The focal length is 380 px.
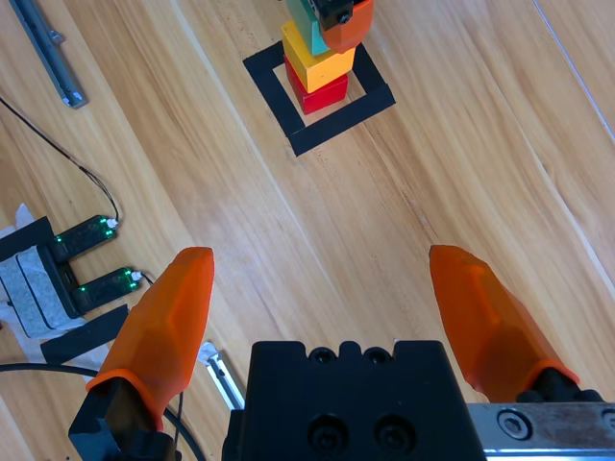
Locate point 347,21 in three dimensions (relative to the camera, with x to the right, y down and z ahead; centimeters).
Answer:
(1.9, -10.5, 18.0)

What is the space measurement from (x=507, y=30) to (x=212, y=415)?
1.440 ft

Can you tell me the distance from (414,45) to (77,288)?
37.3 centimetres

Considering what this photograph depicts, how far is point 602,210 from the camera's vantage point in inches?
13.13

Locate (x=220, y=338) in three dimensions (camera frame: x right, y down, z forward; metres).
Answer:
(-0.078, 0.090, 0.339)

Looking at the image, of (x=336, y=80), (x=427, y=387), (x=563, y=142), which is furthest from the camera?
(x=563, y=142)

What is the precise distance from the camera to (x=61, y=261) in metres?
0.332

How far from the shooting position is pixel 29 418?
34.1 centimetres

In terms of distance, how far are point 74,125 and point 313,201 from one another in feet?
0.760

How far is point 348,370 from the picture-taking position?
0.077m

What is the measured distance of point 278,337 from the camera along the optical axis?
1.110 ft

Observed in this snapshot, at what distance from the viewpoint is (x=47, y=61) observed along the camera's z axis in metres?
0.330

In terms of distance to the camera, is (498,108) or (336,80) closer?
(336,80)

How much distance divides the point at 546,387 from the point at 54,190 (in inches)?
15.50

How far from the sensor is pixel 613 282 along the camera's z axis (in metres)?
0.333

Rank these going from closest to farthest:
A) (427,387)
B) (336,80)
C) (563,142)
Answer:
(427,387) → (336,80) → (563,142)

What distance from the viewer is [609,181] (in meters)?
0.334

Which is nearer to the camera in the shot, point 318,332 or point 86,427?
point 86,427

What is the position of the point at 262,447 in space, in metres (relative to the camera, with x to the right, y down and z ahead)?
(-0.007, 0.035, 0.063)

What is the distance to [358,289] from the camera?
0.337m

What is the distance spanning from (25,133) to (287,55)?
25.6cm

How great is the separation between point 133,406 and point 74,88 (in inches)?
13.55

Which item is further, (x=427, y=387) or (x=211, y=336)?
(x=211, y=336)
